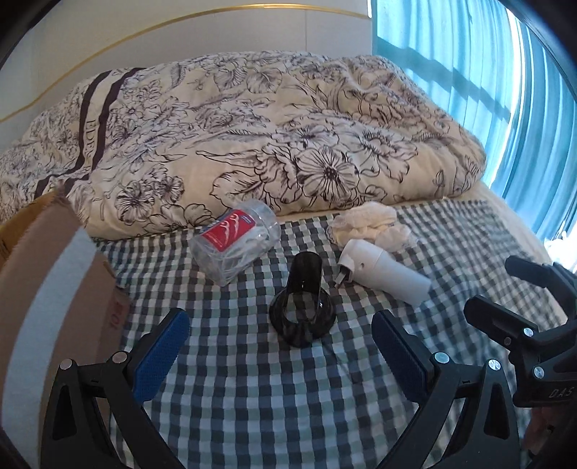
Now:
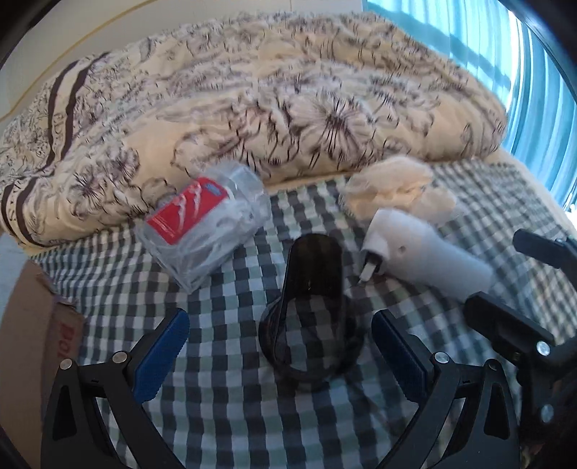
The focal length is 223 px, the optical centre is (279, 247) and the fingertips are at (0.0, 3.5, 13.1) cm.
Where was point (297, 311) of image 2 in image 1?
[293, 300]
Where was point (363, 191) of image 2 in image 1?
[343, 226]
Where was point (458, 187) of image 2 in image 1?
[423, 223]
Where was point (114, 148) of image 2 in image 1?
[159, 171]
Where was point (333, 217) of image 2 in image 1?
[322, 243]
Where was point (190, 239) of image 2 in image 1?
[230, 249]
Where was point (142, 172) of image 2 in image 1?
[186, 196]
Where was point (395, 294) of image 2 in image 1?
[359, 295]
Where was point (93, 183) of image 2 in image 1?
[141, 197]
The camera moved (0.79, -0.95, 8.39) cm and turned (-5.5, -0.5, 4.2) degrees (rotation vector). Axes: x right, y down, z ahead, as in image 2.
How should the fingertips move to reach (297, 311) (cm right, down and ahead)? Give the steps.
Match in image 1: (293, 300)
Lens distortion: small
Corrected for the turn = (293, 300) rotated by (5.5, 0.5, -4.2) degrees = (298, 277)
Shift in y = 277 - 311 = -34 px
Pixels from centre = 277 - 247 = 30 px
Depth = (focal length × move down - pixels from centre × move ahead) / shift = (223 × (-0.95) - 30 × 8.39) / (-34) = (-211.85 - 251.7) / (-34) = -463.55 / (-34) = 13.6 cm
Right of the camera = (x - centre x) × depth / focal length = (297 - 279) × 13.6 / 223 = 1.1 cm
Down from the camera = (y - centre y) × depth / focal length = (311 - 247) × 13.6 / 223 = 3.9 cm
Offset = (right, down, depth) - fingertips = (1.1, 3.9, 13.6) - (0.0, 3.5, 13.1) = (1.1, 0.4, 0.5) cm
Would closing now pinch that exact spot? yes
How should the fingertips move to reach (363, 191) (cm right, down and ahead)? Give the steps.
Match in image 1: (343, 226)
Lens distortion: too large to triangulate
Estimated depth ≈ 15.5 cm
Right of the camera ≈ 6.3 cm
Down from the camera ≈ -4.2 cm
Offset = (right, down, depth) - fingertips = (6.3, -4.2, 15.5) - (0.0, 3.5, 13.1) = (6.3, -7.7, 2.4) cm
Would closing now pinch that exact spot? no
